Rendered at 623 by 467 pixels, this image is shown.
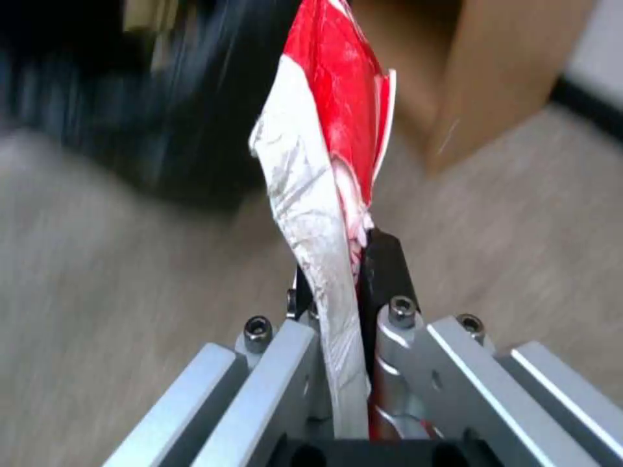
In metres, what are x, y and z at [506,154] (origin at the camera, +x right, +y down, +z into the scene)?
(0.341, -0.105, 0.550)

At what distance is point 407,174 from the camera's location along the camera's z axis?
0.517 meters

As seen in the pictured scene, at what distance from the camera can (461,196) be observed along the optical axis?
0.493 meters

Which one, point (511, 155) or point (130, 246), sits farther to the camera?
point (511, 155)

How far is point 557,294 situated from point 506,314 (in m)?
0.079

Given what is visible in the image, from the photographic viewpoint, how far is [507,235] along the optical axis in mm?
453

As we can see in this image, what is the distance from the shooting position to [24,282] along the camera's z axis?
0.398 meters

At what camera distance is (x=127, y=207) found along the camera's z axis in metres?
0.470

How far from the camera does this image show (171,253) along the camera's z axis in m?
0.428

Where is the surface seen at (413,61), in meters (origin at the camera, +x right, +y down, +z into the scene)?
(0.182, -0.232, 0.562)

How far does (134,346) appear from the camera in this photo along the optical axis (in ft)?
1.172

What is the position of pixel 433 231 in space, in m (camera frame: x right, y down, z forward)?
(0.175, -0.003, 0.454)

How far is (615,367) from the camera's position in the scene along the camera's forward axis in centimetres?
35.1

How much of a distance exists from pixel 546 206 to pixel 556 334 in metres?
0.181

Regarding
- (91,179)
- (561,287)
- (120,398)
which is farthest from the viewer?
(91,179)

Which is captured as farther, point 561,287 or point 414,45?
point 414,45

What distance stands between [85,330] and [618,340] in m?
0.622

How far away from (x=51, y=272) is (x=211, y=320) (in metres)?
0.224

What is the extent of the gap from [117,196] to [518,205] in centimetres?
61.9

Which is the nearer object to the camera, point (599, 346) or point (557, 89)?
point (599, 346)

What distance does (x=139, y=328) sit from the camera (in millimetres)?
368

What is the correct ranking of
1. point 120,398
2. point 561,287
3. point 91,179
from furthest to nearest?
point 91,179 > point 561,287 > point 120,398

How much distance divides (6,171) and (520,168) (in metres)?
0.845
